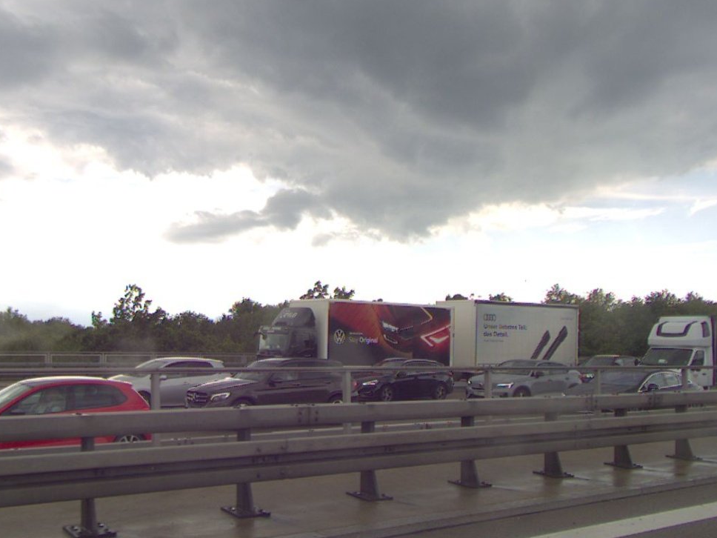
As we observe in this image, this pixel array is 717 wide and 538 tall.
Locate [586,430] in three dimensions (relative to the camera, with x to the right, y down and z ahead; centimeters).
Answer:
(240, 170, 833)

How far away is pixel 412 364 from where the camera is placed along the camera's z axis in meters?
9.10

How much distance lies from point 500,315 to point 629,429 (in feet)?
91.0

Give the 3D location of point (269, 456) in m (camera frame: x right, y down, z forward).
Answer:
(-0.70, 1.41, 5.63)

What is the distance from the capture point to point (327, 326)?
97.0 feet

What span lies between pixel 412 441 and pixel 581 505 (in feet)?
5.03

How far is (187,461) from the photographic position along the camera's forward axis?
5120mm

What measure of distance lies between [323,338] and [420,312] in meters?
5.24

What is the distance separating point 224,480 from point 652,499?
13.1ft

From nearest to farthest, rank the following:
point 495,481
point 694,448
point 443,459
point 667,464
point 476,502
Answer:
point 476,502 < point 495,481 < point 443,459 < point 667,464 < point 694,448

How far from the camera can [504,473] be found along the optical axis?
763cm

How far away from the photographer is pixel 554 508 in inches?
263

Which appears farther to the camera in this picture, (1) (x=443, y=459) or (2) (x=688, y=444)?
(2) (x=688, y=444)

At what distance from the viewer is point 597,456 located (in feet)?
29.7

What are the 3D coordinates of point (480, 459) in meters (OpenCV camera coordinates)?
(1.33, 2.05, 8.37)

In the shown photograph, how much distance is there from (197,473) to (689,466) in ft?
20.3

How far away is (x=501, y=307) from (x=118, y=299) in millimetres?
35166

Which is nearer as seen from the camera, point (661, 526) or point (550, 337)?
point (661, 526)

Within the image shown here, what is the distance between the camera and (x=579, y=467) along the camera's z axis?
851cm

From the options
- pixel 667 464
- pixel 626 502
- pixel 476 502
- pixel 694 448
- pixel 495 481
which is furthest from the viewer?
pixel 694 448

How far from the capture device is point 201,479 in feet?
17.0

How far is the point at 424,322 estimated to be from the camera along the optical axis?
33099 mm

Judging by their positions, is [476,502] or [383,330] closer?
[476,502]
